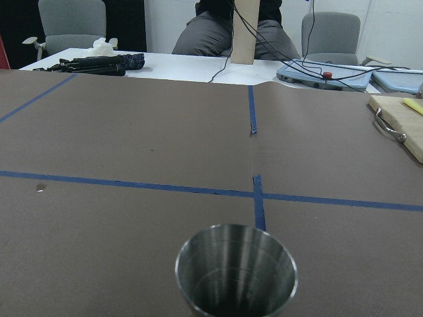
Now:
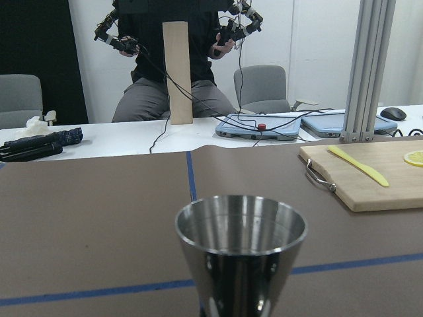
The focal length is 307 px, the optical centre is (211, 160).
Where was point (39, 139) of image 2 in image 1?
[105, 59]
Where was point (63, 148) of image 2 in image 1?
[126, 71]
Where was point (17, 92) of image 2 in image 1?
[83, 15]
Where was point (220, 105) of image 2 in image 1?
[284, 49]
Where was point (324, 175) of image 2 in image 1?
[394, 125]
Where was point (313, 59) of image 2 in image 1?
[395, 13]
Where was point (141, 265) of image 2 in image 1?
[201, 173]
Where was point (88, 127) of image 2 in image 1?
[149, 55]
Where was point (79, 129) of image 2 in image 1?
[142, 54]
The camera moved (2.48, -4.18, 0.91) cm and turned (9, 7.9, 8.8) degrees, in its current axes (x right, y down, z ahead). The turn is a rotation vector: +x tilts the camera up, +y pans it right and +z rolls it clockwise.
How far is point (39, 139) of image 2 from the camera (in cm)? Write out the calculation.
Match in image 1: (105, 59)
Lens distortion: small
With the camera's turn undone = (105, 59) rotated by (-9, -7.9, -8.8) degrees = (49, 126)
Disparity in y = 126 - 139 = -13 px
Pixels from centre = 126 - 160 = -34 px
Depth = (focal length * move down - pixels from centre * move ahead) / disparity = (307 * (-4.18) - (-34) * 0.91) / (-13) = (-1283.26 - (-30.94)) / (-13) = -1252.32 / (-13) = 96.3 cm
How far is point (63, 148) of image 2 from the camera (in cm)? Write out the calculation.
Match in image 1: (126, 71)
Lens distortion: small
With the camera's turn undone = (126, 71) rotated by (-9, -7.9, -8.8) degrees = (72, 136)
Disparity in y = 136 - 148 = -12 px
Pixels from centre = 136 - 160 = -24 px
Depth = (focal length * move down - pixels from centre * move ahead) / disparity = (307 * (-4.18) - (-24) * 0.91) / (-12) = (-1283.26 - (-21.84)) / (-12) = -1261.42 / (-12) = 105.1 cm
